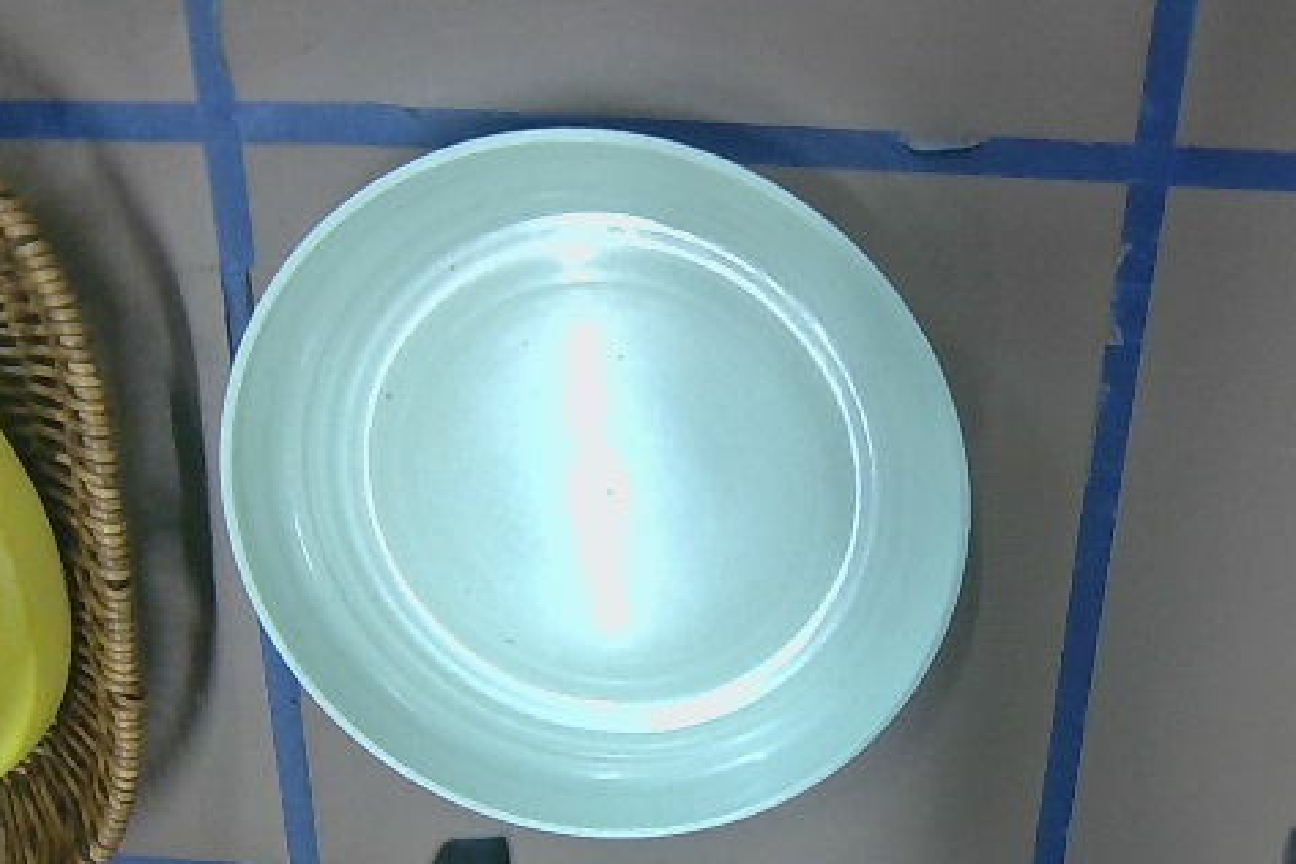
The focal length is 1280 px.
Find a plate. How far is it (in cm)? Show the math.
Position in the image: (597, 482)
Opposite edges: (236, 363), (952, 602)
Apparent span = √((952 - 236)² + (602 - 363)²) = 755 px
True span ≈ 19.5 cm
Distance from the camera = focal length × true span / apparent span = 1280 × 19.5 / 755 = 33.1 cm
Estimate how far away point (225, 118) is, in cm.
32.7
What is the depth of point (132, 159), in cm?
33.1
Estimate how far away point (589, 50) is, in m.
0.317
